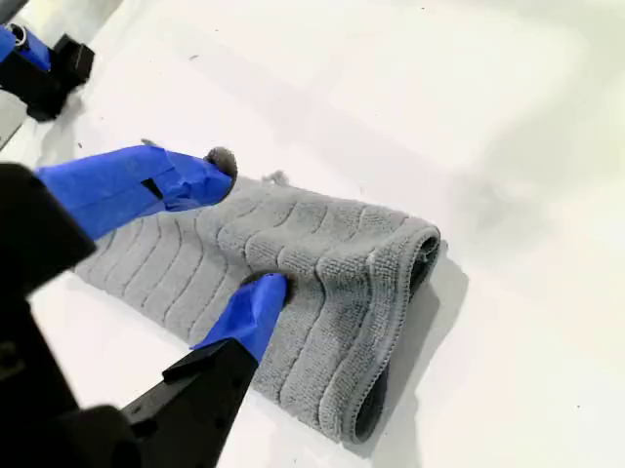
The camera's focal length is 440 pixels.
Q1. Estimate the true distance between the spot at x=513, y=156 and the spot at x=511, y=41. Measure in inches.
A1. Roughly 2.5 in.

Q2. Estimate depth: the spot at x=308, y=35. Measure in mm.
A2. Roughly 311 mm.

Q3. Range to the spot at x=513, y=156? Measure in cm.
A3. Roughly 18.6 cm.

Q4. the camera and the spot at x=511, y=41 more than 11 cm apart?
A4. Yep.

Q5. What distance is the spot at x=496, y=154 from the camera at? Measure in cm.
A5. Roughly 19.1 cm.

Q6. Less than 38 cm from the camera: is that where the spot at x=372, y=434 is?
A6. Yep.

